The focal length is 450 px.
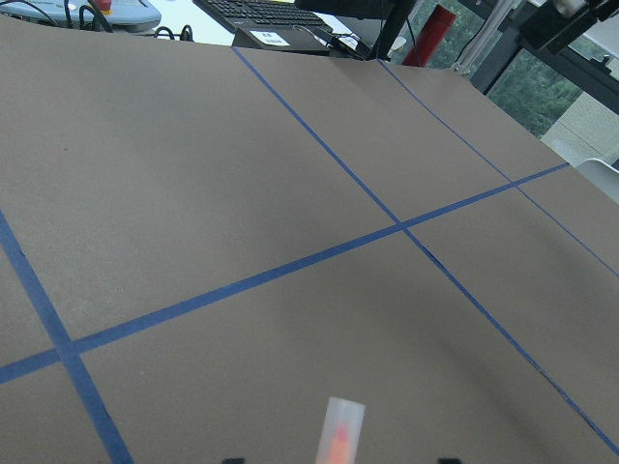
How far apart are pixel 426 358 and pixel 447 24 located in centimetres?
105.3

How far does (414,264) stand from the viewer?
51.6 cm

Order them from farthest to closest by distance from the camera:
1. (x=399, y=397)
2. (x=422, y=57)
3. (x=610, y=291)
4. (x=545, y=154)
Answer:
(x=422, y=57) → (x=545, y=154) → (x=610, y=291) → (x=399, y=397)

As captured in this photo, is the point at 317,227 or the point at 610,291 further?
the point at 610,291

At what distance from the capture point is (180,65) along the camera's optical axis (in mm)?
593

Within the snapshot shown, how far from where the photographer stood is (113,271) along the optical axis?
0.333m

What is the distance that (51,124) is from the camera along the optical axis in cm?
41.0

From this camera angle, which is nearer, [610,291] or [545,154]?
[610,291]

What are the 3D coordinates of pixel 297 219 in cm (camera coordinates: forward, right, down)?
(47.5, -1.3, -1.5)

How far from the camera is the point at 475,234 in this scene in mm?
635

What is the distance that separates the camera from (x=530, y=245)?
693 mm

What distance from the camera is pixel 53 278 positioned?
30.7cm

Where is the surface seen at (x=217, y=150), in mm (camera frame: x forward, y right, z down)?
(497, -102, -93)

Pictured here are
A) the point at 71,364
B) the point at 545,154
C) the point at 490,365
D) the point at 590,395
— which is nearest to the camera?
the point at 71,364

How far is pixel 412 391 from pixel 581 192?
84.0 centimetres

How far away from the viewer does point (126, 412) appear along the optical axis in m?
0.269

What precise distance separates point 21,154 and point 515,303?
1.798 feet

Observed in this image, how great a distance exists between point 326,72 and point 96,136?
49.6 cm

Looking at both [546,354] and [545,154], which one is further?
[545,154]

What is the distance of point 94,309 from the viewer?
0.305m

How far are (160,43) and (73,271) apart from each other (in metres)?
0.409

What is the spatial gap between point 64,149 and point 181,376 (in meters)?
0.235

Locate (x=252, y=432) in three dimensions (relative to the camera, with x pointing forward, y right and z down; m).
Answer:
(0.295, -0.037, 0.131)
